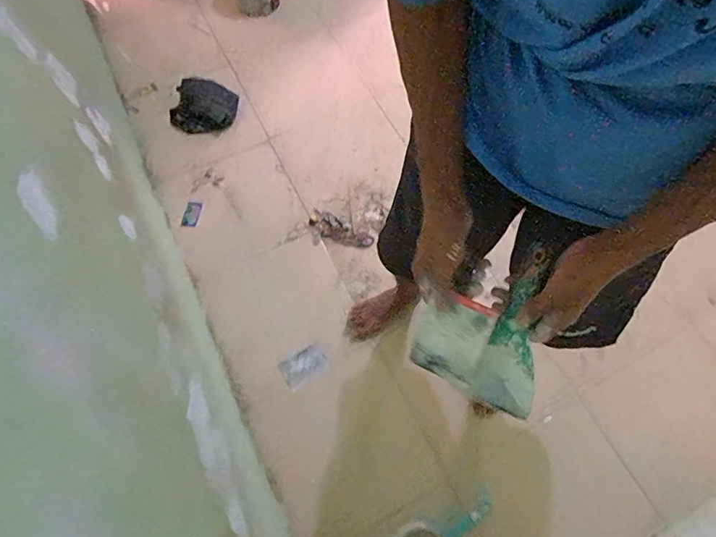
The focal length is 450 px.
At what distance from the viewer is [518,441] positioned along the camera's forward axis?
110.7 cm

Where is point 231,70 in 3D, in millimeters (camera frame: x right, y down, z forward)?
(-489, -781, 1841)

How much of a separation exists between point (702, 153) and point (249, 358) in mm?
1127

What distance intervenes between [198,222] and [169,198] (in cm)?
14.6

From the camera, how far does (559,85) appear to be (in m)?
0.413

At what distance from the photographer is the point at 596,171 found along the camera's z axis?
0.428 m

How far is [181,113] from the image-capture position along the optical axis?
176.1cm

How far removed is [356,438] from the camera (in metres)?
1.186

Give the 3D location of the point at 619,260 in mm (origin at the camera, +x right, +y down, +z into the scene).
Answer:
(267, -8, 431)

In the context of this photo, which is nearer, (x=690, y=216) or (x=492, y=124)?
(x=690, y=216)

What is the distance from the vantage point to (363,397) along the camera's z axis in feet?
4.039

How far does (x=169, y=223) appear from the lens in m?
1.489

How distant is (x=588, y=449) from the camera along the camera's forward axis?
1.117 meters

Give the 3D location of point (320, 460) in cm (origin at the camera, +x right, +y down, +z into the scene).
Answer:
(-9.0, 48.6, 116.3)

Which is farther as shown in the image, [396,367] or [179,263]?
[179,263]

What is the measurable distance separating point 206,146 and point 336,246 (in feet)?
2.179

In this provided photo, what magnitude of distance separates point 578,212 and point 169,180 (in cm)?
144.9

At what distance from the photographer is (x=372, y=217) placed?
1.446 m

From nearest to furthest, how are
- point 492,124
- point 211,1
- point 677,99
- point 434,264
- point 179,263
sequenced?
point 677,99 → point 492,124 → point 434,264 → point 179,263 → point 211,1

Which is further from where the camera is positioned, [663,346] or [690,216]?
[663,346]

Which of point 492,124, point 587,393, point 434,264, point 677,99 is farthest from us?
point 587,393

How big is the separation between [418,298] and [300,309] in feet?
1.112

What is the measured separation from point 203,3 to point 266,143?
2.529 ft
